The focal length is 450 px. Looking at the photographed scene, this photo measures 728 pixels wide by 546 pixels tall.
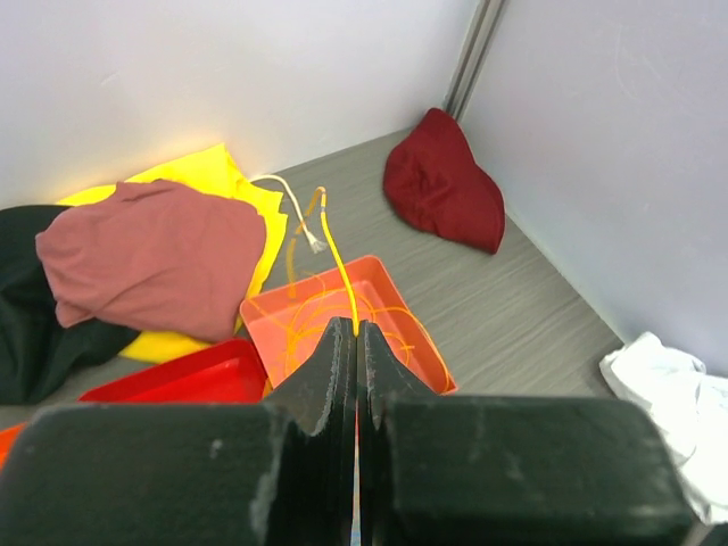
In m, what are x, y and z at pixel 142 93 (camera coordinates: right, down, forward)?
(-0.240, -0.196, 0.477)

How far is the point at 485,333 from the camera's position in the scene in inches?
23.60

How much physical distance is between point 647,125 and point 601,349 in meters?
0.295

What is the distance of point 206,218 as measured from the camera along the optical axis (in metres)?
0.517

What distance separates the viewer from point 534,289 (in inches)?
25.56

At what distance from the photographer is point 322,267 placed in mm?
615

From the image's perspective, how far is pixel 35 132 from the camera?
0.448 m

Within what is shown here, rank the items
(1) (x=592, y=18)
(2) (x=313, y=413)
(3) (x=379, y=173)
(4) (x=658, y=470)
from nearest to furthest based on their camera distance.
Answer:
(4) (x=658, y=470) → (2) (x=313, y=413) → (1) (x=592, y=18) → (3) (x=379, y=173)

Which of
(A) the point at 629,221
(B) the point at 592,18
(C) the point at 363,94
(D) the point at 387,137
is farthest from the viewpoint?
(D) the point at 387,137

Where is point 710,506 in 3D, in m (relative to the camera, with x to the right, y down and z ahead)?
(0.387, 0.260, 0.497)

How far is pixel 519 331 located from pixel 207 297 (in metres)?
0.405

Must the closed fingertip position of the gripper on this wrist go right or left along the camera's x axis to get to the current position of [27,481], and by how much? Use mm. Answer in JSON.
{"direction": "left", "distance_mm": 20}

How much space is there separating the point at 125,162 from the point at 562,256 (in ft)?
2.095

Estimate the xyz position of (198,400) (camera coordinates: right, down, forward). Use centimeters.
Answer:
(-18.7, 14.1, 50.0)

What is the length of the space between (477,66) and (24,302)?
27.04 inches

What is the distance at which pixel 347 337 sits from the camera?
0.400 feet

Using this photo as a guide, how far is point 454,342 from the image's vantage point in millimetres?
586

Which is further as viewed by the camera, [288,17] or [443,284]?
[443,284]

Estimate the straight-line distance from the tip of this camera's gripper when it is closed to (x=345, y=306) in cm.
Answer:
44.0

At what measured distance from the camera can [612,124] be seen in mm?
569

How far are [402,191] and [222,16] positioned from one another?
333mm

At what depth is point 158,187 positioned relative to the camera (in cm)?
50.9

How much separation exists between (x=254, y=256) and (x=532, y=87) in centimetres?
46.5

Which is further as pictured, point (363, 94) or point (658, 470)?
point (363, 94)

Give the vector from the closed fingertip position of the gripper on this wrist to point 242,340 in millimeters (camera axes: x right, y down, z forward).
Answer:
(-130, 53, 337)

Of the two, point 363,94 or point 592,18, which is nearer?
point 592,18

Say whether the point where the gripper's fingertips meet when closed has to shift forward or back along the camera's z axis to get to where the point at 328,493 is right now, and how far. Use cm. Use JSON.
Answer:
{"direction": "back", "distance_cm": 9.1}
